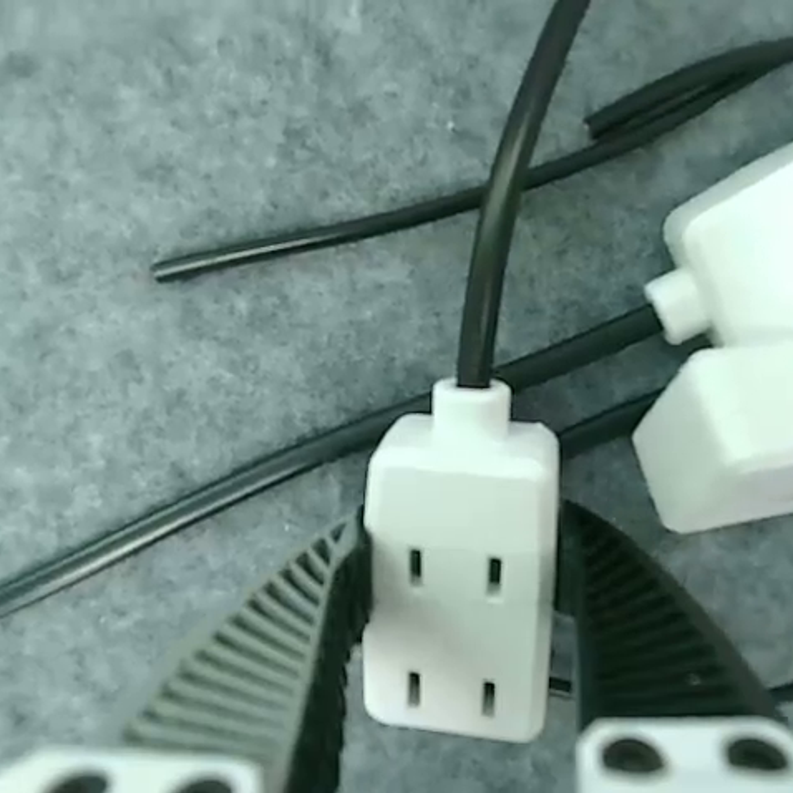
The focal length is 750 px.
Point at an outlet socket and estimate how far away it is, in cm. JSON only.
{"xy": [458, 573], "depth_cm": 11.1}
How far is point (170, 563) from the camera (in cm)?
13.1
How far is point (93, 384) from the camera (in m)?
0.12
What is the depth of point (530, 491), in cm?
10.6
